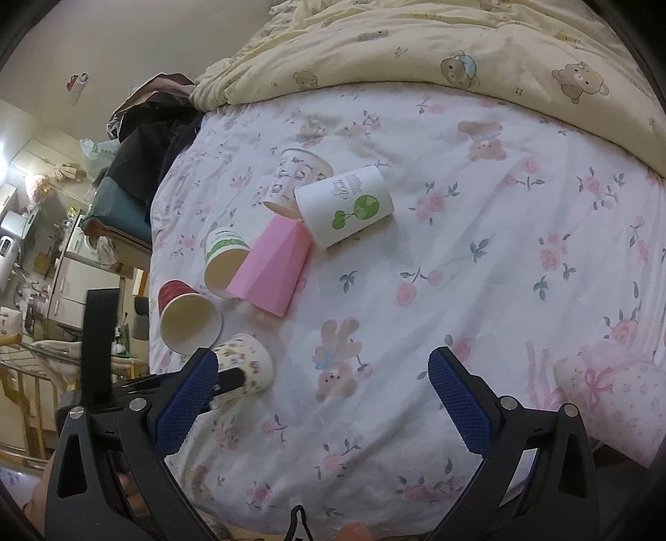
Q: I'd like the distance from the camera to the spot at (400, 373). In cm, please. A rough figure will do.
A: 19
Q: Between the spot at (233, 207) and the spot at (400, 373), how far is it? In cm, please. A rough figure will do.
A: 36
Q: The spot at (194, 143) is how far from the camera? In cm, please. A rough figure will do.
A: 65
